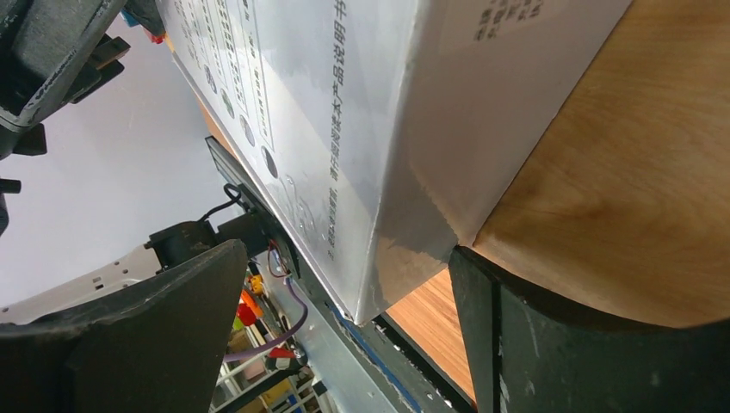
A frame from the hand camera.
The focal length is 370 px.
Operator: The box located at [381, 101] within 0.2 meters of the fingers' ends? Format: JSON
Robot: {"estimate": true}
